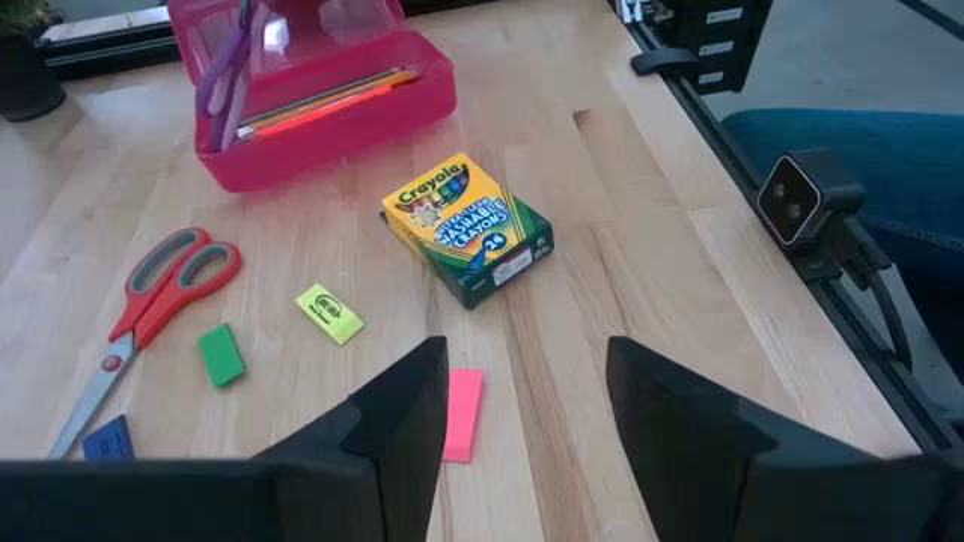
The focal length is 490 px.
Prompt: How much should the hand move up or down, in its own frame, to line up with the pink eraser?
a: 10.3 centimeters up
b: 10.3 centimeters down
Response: b

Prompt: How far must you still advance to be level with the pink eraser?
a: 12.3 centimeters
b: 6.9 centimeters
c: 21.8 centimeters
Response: a

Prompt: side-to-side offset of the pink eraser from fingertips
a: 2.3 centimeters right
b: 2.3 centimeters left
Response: b

